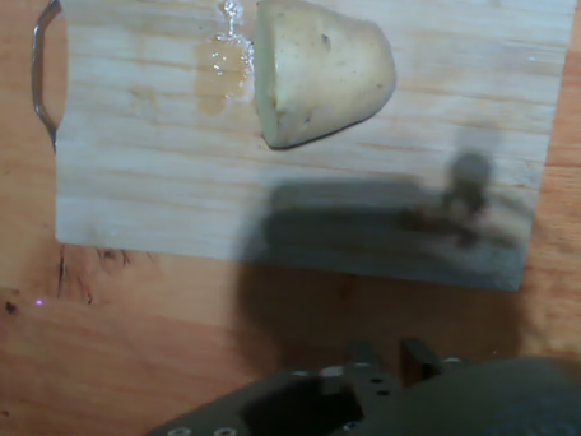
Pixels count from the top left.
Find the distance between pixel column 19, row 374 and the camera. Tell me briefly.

That's 0.457 m.

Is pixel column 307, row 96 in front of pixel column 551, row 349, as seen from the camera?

yes

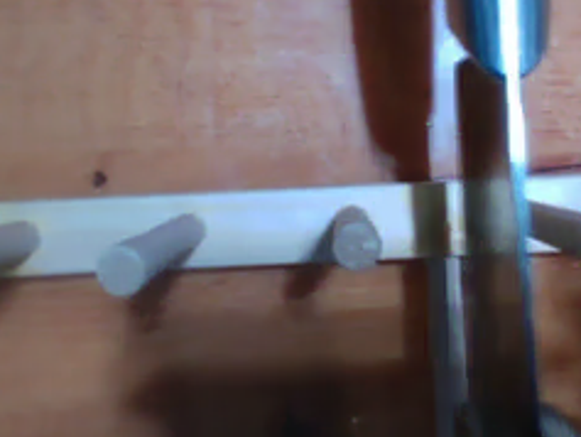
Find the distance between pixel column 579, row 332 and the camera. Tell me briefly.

That's 0.300 m.

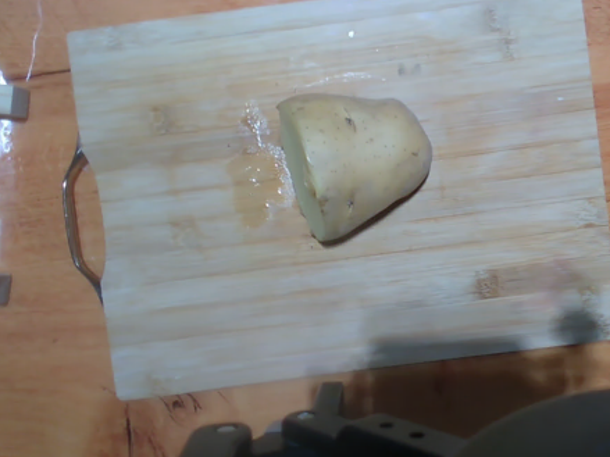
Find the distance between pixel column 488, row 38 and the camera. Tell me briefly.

That's 0.399 m.

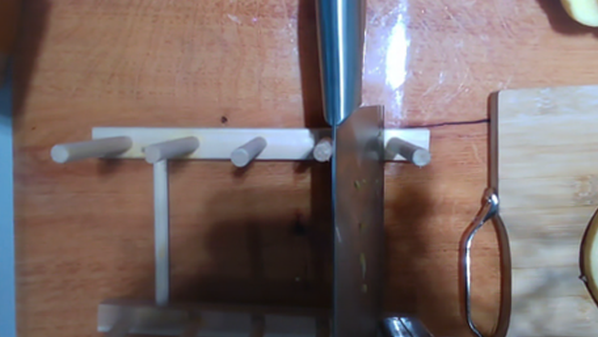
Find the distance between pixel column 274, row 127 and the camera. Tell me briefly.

That's 0.387 m.

